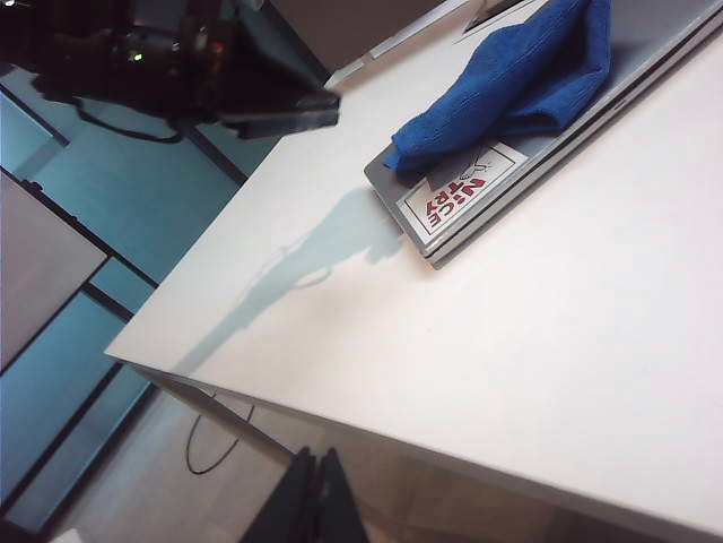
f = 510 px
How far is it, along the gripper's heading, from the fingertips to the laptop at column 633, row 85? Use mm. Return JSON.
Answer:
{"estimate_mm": 285}
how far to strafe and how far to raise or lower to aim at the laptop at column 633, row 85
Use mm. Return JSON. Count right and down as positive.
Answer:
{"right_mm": 173, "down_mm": -9}
